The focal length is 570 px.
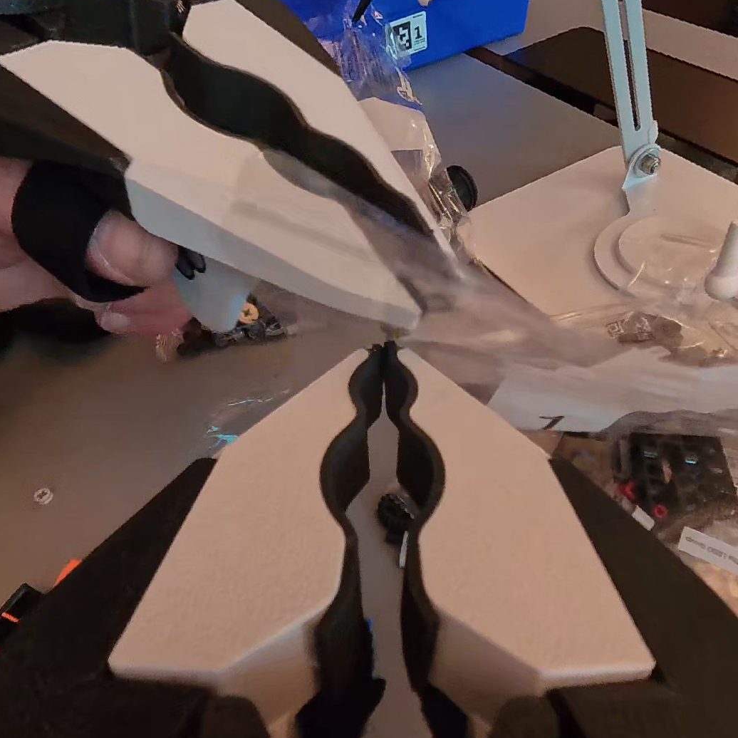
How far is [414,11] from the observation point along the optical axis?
51.1 cm

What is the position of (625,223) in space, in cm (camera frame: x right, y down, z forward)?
(15.5, -8.6, 34.6)

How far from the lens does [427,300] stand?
12.1 centimetres

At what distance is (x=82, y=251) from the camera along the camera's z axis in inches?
5.44

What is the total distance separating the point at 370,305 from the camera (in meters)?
0.122

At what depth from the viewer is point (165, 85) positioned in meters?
0.133

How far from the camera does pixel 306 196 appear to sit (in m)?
0.121

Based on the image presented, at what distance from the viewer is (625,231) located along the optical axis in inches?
13.18

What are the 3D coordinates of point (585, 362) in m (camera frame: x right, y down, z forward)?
(0.045, -0.001, 0.117)

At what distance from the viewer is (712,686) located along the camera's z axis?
59 millimetres

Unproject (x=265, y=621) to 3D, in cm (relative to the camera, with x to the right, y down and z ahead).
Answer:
(-1.2, 3.0, 6.7)

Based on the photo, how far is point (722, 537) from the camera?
0.184 m
